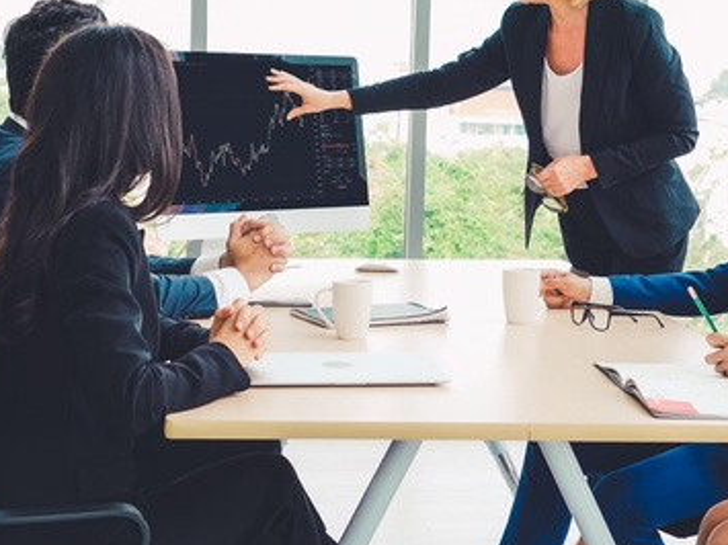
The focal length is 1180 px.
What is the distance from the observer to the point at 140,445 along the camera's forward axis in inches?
75.0

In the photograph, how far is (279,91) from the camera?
2.74 meters

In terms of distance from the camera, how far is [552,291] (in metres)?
2.47

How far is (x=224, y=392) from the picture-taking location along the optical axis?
1.62 meters

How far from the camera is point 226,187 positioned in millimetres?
2664

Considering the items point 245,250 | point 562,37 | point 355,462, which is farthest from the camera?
point 355,462

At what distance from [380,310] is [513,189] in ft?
7.17

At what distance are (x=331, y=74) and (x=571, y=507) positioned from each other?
1425 millimetres

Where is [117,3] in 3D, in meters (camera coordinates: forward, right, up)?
(4.31, -0.89, 0.98)

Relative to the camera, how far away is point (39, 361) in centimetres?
155

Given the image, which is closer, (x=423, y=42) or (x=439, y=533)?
(x=439, y=533)

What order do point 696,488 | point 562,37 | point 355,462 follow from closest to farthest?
point 696,488 < point 562,37 < point 355,462

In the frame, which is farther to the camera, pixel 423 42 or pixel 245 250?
pixel 423 42

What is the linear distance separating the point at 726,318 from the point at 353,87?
2.40 metres

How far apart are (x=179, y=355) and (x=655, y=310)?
1037 mm

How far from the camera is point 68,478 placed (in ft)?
5.09

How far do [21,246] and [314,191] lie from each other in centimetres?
129

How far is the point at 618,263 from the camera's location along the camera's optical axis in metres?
3.03

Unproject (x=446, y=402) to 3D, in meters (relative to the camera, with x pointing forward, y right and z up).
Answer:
(1.63, 0.11, -0.18)

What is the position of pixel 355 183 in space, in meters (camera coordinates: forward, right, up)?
(2.86, -0.02, 0.22)

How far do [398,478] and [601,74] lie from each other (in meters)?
1.45

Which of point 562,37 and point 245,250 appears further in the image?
point 562,37

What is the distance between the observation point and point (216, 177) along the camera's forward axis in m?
2.65
